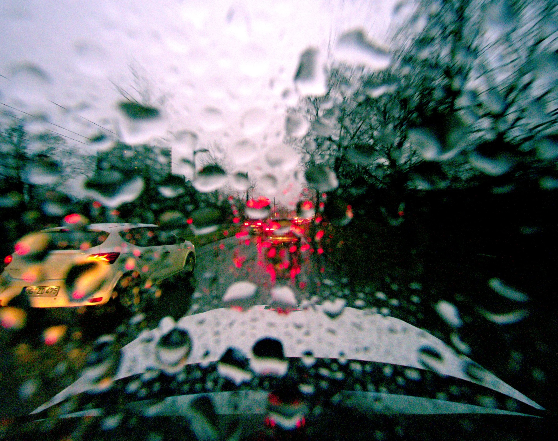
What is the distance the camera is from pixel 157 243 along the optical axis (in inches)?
192

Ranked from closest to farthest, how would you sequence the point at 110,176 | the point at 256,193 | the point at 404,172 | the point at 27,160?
the point at 404,172
the point at 110,176
the point at 27,160
the point at 256,193

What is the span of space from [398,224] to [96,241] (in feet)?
29.9

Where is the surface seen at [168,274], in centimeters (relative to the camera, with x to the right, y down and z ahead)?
(-251, 122, 528)

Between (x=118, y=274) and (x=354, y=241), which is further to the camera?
(x=354, y=241)

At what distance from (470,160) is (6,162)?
34358 mm

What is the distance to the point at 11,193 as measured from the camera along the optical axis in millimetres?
27015

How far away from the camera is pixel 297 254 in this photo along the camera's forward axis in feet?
34.4

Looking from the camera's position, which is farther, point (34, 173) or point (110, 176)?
point (34, 173)

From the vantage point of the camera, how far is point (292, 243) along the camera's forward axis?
10.6 metres

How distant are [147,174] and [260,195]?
40.4 metres

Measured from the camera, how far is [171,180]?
3019 centimetres

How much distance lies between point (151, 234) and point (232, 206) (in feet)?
189

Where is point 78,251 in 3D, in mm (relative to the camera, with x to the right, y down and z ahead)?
(-2752, 414, 3181)

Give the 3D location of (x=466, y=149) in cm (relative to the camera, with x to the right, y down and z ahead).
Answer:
(654, -243, 790)

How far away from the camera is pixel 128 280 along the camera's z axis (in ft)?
12.8

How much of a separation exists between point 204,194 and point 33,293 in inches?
1583

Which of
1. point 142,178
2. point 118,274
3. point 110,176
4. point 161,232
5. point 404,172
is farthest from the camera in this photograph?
point 110,176

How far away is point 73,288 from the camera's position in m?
2.99

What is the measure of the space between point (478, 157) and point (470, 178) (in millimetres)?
882

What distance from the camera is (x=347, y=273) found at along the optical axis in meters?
6.07

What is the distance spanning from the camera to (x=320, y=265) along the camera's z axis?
408 inches
